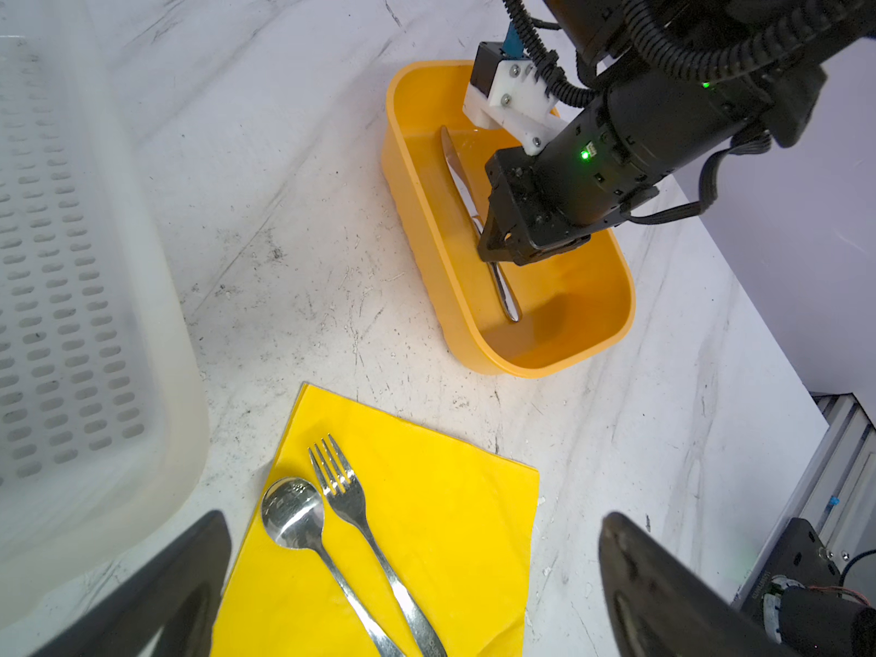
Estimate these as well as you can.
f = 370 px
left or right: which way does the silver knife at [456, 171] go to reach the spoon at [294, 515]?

Left

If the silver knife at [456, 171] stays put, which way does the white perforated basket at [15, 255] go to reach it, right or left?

Right

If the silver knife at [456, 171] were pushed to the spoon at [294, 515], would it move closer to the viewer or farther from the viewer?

Closer

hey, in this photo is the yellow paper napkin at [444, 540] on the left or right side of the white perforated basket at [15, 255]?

Right

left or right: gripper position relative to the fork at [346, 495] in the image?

Right

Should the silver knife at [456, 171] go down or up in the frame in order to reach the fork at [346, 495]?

Down

